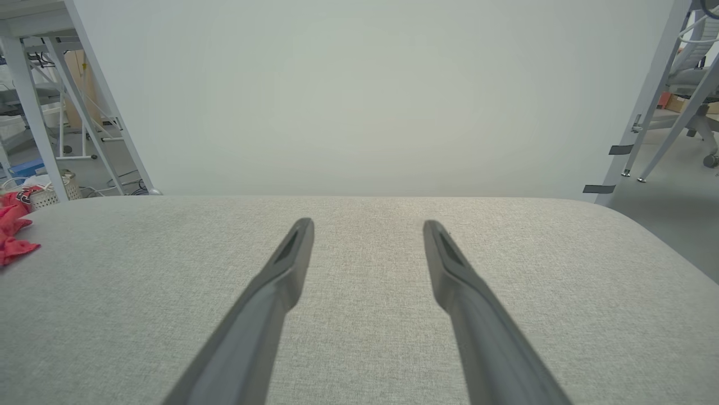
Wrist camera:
Report the point-to-point distance between the point at (325, 257) and the point at (636, 371). Use cm. Reply in plain English. About 28.6 cm apart.
Report the point-to-point distance between the point at (559, 342) and the point at (393, 271). Use cm. Reply in plain English. About 15.3 cm apart.
Report the point-to-point distance between the point at (319, 68) and the point at (282, 136). Use cm. Reply in plain English. About 18.1 cm apart.
Tell me: the point at (319, 68) or the point at (393, 271), which is nearer the camera? Reply in plain English. Should be the point at (393, 271).
